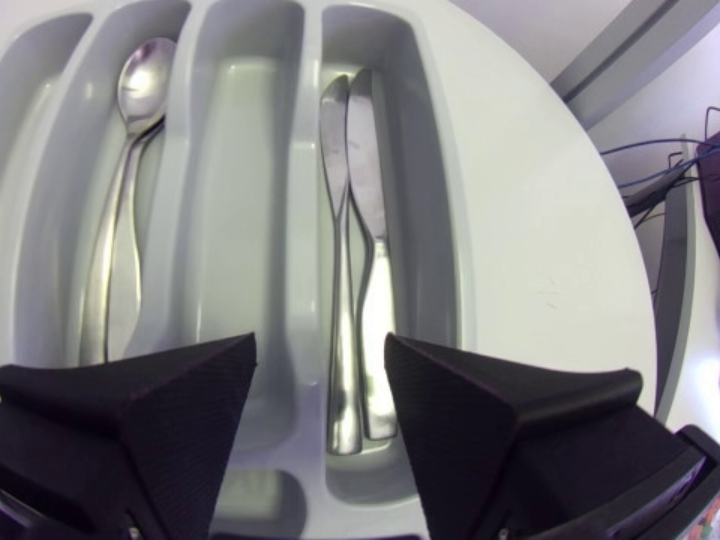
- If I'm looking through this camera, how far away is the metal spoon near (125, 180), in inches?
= 5.8
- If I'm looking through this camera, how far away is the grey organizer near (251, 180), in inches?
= 6.8
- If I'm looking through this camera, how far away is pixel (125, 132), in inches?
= 6.1
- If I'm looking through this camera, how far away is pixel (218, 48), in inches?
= 6.3
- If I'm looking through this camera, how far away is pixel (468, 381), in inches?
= 2.7
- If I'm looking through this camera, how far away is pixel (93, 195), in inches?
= 5.6
